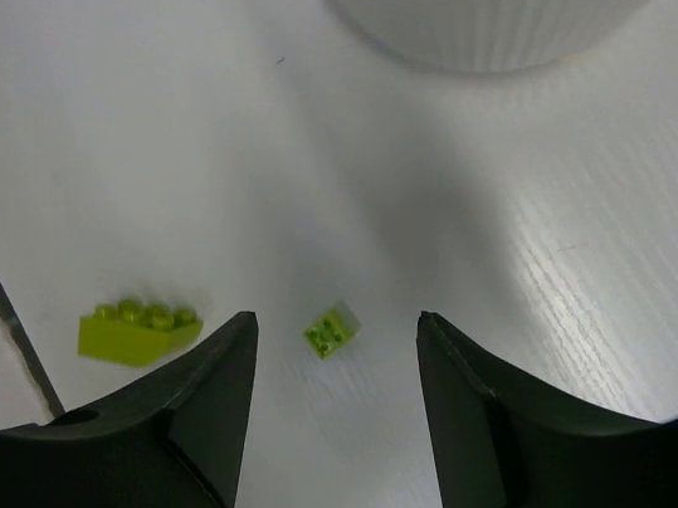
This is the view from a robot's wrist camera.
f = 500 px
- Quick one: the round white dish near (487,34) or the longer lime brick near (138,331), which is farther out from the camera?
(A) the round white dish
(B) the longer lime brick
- (B)
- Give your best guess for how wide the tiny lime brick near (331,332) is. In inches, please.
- 0.7 in
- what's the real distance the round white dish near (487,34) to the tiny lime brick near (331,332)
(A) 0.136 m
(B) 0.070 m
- (A)
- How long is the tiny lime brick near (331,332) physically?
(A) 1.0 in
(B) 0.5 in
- (A)
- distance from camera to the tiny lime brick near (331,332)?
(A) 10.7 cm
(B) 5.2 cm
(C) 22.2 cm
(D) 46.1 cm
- (C)
